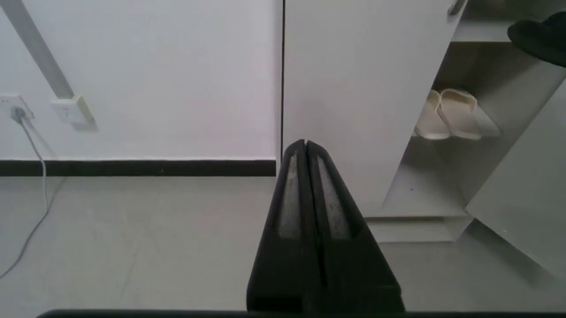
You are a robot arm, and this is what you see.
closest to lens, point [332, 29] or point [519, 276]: point [332, 29]
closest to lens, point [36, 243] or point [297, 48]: point [297, 48]
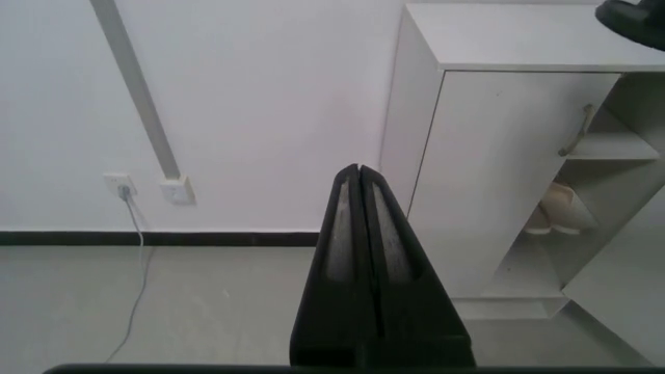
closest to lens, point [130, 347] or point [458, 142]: point [458, 142]
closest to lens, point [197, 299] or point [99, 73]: point [99, 73]
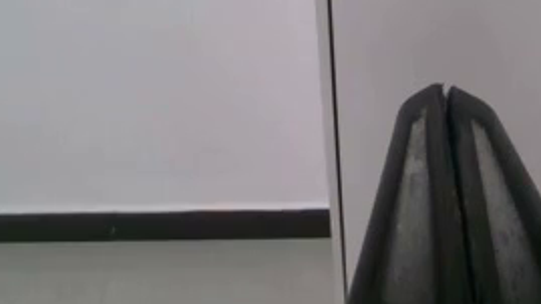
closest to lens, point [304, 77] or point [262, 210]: point [304, 77]
